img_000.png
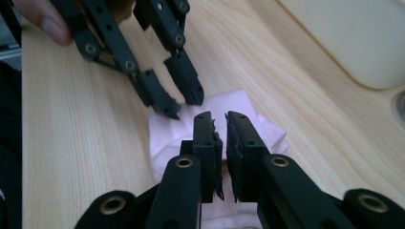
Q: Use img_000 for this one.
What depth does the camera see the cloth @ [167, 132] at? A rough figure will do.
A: 15 cm
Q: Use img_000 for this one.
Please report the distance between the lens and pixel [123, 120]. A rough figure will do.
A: 17 cm
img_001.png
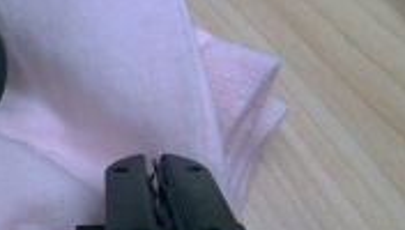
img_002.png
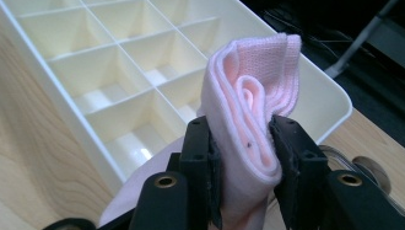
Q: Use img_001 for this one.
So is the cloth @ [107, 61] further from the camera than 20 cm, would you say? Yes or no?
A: no
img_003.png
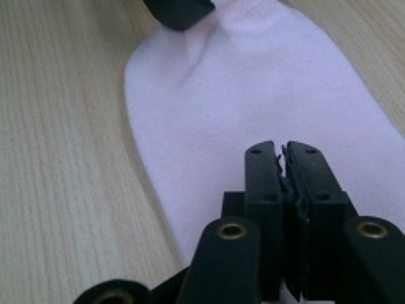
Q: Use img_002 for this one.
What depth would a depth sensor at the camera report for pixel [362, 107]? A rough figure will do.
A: 135 cm
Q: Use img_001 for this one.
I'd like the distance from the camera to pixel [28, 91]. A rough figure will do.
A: 11 cm
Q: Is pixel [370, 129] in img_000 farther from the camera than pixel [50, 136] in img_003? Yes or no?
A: yes
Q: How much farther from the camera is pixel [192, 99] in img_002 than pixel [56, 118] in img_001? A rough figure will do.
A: 16 cm
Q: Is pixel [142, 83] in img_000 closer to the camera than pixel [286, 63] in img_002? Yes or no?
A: no
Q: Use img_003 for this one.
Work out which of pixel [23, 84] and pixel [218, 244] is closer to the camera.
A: pixel [218, 244]
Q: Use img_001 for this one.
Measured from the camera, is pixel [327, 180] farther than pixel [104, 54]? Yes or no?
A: yes
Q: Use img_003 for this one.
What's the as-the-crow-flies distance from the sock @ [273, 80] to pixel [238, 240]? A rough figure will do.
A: 7 cm
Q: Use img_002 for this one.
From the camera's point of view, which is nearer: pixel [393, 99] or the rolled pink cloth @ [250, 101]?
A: the rolled pink cloth @ [250, 101]
